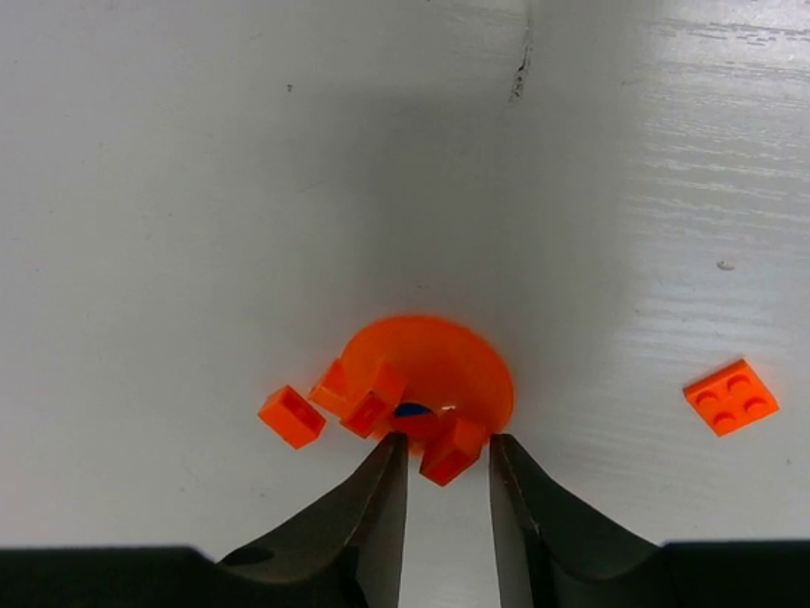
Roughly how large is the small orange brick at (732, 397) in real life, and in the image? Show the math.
Physical size ~ 1.5 cm
Edges: (701, 414), (762, 383)
Size in pixels = sqrt((762 - 701)**2 + (414 - 383)**2) = 68 px
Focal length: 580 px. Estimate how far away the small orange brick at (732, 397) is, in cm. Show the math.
Distance from the camera = focal length * physical size / size in pixels = 580 * 1.5 / 68 = 12.8 cm
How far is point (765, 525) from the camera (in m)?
0.162
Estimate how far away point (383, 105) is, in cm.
11.3
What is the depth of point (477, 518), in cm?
18.1
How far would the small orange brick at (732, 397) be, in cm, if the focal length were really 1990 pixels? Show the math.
Distance from the camera = focal length * physical size / size in pixels = 1990 * 1.5 / 68 = 43.9 cm
